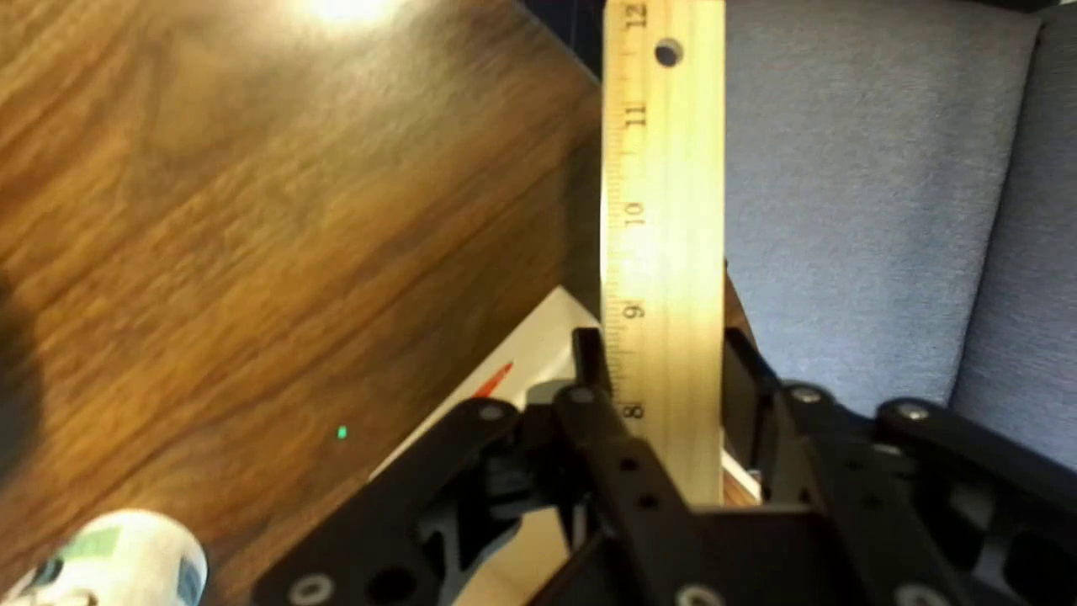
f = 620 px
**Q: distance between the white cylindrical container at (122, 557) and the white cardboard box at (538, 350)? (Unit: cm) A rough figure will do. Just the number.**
19

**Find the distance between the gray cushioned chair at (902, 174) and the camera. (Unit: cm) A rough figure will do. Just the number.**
99

